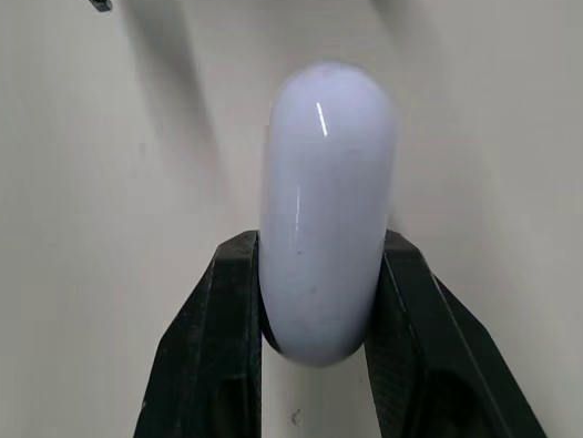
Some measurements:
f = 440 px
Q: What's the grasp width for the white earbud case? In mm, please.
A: 21
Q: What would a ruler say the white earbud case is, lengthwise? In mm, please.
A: 50
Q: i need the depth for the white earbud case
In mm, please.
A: 65
